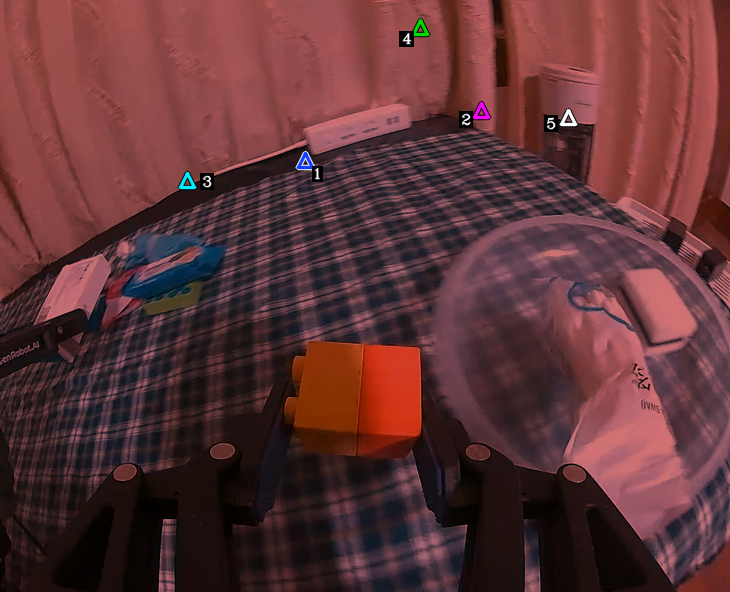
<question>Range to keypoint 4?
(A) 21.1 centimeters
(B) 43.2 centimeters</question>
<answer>B</answer>
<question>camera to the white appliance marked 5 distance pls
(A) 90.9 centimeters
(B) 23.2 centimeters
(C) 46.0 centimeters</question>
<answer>C</answer>
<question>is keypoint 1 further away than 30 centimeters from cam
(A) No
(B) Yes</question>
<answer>B</answer>
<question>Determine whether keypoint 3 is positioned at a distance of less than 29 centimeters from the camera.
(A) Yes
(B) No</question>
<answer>B</answer>
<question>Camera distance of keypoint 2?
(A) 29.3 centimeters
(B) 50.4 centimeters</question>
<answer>B</answer>
